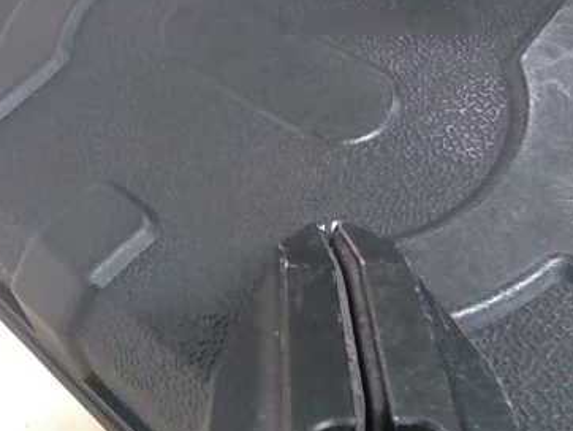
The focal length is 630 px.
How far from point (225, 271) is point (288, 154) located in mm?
26

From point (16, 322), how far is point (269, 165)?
0.067m

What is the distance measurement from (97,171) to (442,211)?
0.065 metres

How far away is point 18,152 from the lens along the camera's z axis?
0.125 meters

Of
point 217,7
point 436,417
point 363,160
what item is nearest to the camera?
point 436,417

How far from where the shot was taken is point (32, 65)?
0.135 m

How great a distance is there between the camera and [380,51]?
13.0 cm

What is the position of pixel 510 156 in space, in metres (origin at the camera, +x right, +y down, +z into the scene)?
(0.039, -0.011, 0.111)

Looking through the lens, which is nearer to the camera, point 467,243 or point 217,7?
point 467,243

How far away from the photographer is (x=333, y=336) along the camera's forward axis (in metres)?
0.068

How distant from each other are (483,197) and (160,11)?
0.279 ft

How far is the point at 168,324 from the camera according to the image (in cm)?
10.2

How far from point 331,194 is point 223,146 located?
0.076ft

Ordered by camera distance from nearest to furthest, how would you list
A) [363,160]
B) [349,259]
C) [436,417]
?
[436,417] → [349,259] → [363,160]

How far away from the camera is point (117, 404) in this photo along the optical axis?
113mm

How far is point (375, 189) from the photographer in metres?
0.110

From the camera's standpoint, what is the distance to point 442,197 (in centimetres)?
10.8

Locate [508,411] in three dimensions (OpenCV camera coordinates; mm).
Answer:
(23, 20, 64)

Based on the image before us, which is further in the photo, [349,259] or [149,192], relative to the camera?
[149,192]

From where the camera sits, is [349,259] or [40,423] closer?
[349,259]

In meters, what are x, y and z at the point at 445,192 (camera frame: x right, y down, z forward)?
(0.027, -0.004, 0.108)

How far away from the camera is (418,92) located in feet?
0.401
